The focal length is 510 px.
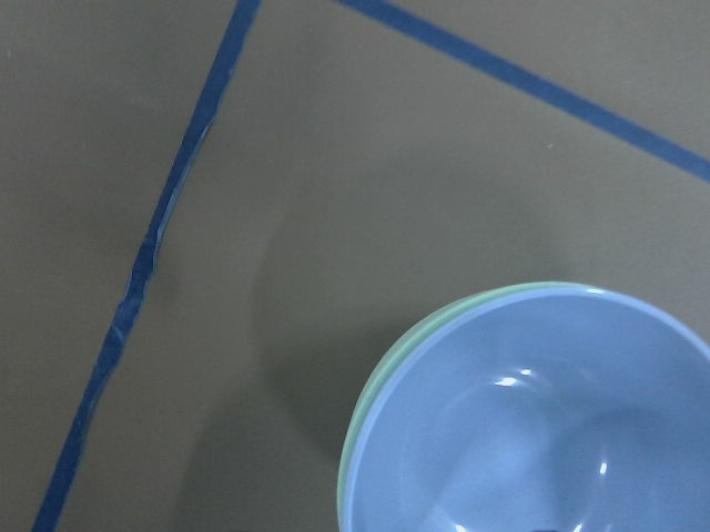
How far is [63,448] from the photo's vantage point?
22.9 centimetres

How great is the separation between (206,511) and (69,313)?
0.110 metres

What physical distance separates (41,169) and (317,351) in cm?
14.5

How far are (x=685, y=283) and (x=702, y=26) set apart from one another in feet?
0.411

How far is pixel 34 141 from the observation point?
0.724ft

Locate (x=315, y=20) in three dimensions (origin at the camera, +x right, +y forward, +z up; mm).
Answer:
(-17, 228, 110)

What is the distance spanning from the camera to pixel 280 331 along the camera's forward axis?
9.30 inches

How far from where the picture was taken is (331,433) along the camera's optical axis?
24.2cm

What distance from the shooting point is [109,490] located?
0.233 meters

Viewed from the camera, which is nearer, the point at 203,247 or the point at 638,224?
the point at 203,247

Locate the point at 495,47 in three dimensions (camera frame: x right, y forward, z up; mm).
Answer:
(65, 239, 103)

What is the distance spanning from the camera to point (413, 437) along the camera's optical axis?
228mm

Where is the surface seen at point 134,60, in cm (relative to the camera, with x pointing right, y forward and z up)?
(-9.5, 22.2, 9.0)

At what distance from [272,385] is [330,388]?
1.05 inches

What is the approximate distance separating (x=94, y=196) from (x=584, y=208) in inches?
8.84

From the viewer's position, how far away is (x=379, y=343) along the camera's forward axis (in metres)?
0.242

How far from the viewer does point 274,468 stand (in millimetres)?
240

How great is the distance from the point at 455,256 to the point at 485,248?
15mm

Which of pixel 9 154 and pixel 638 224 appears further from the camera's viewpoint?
pixel 638 224

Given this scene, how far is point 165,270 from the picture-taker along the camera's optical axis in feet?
0.750
